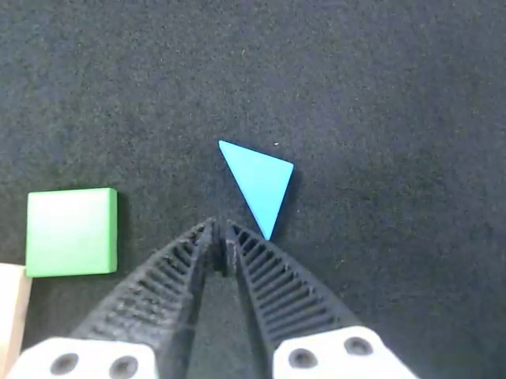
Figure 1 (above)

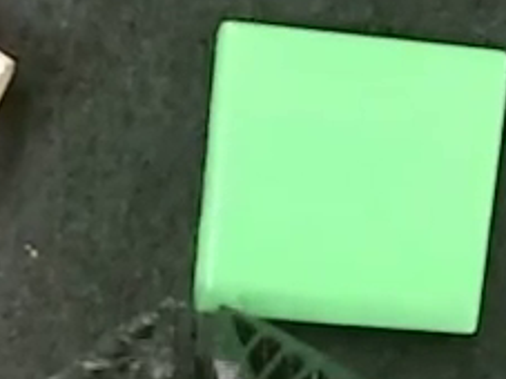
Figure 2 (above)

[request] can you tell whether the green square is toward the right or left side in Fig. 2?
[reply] Right
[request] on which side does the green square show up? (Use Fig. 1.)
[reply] Left
